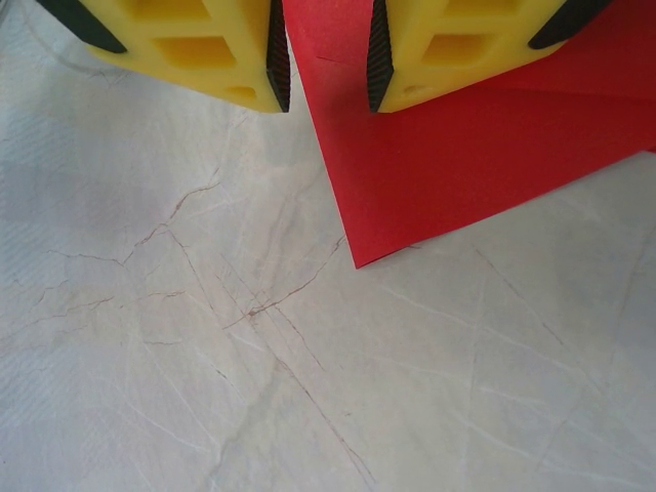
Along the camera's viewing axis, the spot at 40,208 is 235 millimeters out.
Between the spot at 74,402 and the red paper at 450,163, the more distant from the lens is the spot at 74,402.
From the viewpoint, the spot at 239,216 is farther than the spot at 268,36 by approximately 47 millimeters.
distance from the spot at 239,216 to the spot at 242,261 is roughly 14 millimeters
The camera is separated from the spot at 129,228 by 166 millimeters.
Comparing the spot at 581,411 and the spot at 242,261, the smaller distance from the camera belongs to the spot at 581,411.
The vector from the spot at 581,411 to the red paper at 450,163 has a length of 50 millimeters.
